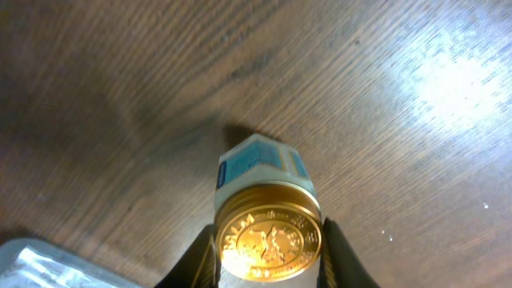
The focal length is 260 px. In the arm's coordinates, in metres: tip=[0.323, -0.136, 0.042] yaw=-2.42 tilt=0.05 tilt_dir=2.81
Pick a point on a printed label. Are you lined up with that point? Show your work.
Printed label: pixel (260, 153)
Spot straight below the gripper: (253, 238)
Offset right in the picture ≈ 0.003 m
Offset up in the picture ≈ 0.021 m
Picture right, in the arm's axes = (cos(yaw), sin(yaw)) = (cos(-2.42), sin(-2.42)) = (-0.751, -0.661)
Picture up, in the arm's axes = (-sin(yaw), cos(yaw)) = (0.661, -0.751)
Move = offset right × picture right + offset up × picture up = 0.003 × (-0.751, -0.661) + 0.021 × (0.661, -0.751) = (0.012, -0.018) m
Goal = tip + move = (0.323, -0.136) + (0.012, -0.018) = (0.335, -0.154) m
Distance to move = √(0.012² + (-0.018)²) = 0.022 m
Lined up (within 0.02 m)? 0.022 ≥ 0.02, so no
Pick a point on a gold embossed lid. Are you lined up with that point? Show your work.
Gold embossed lid: pixel (267, 218)
Spot straight below the gripper: (253, 238)
Offset right in the picture ≈ 0.005 m
Offset up in the picture ≈ 0.016 m
Picture right, in the arm's axes = (cos(yaw), sin(yaw)) = (cos(-2.42), sin(-2.42)) = (-0.751, -0.661)
Picture up, in the arm's axes = (-sin(yaw), cos(yaw)) = (0.661, -0.751)
Move = offset right × picture right + offset up × picture up = 0.005 × (-0.751, -0.661) + 0.016 × (0.661, -0.751) = (0.007, -0.015) m
Goal = tip + move = (0.323, -0.136) + (0.007, -0.015) = (0.330, -0.151) m
Distance to move = √(0.007² + (-0.015)²) = 0.017 m
Lined up (within 0.02 m)? 0.017 < 0.02, so yes
